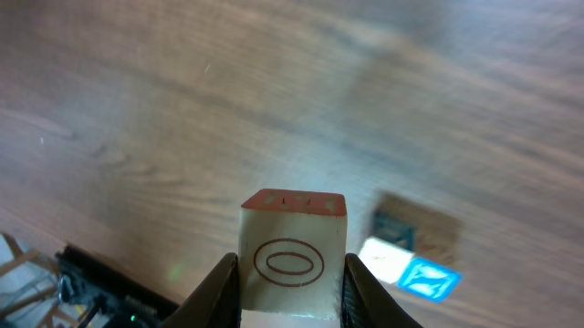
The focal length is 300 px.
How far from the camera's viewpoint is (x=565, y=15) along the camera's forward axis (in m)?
0.134

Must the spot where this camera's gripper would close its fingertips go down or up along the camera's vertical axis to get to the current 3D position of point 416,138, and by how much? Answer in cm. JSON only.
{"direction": "up", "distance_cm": 5.0}

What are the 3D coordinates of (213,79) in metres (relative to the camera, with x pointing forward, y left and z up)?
(0.215, 0.055, 0.061)

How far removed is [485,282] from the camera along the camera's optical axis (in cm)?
20.9

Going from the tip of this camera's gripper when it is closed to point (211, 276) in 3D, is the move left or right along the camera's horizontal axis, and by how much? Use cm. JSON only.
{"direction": "left", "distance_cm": 2.0}

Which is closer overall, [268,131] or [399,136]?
[399,136]

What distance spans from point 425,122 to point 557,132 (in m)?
0.065

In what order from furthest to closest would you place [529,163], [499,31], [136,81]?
1. [136,81]
2. [529,163]
3. [499,31]

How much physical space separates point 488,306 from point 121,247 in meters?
0.387

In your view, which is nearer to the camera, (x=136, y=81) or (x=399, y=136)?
(x=399, y=136)

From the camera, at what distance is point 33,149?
0.342 meters

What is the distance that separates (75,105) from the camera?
0.921ft

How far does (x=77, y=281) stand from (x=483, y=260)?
0.466m

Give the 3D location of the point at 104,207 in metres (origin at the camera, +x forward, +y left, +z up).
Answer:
(0.341, 0.214, -0.052)

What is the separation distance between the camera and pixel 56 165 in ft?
1.111

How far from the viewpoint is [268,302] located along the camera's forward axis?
3.50 inches

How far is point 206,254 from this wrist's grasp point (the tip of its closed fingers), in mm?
241

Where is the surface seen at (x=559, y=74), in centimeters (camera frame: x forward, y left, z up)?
(14.4, -13.3, 4.4)

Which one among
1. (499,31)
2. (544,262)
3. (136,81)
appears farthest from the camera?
(136,81)

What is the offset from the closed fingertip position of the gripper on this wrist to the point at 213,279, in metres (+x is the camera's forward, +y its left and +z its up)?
(-0.020, 0.019, 0.005)

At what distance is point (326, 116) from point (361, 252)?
0.095m

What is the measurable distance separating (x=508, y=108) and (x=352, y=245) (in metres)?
0.141

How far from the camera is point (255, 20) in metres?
0.185

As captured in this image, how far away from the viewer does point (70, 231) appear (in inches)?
15.63

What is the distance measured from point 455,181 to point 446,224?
34 mm

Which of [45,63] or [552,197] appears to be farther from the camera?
[45,63]

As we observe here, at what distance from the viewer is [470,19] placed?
0.147m
